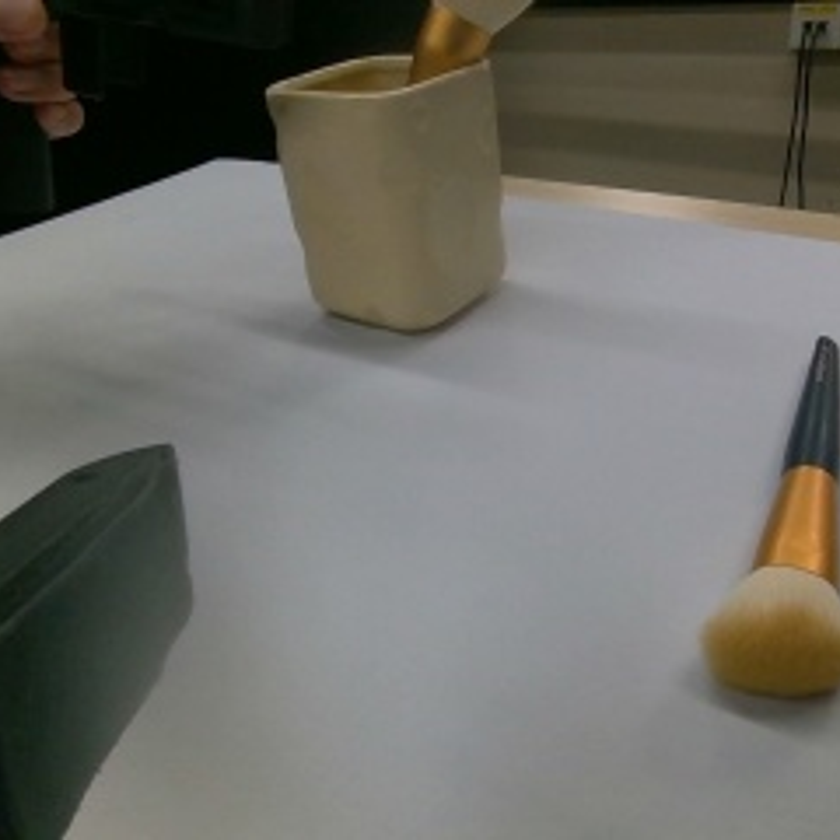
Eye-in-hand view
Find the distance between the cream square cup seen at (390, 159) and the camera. About 30.8cm
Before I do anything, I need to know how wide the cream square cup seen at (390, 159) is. About 9.8cm
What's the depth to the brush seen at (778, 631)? About 17.4cm
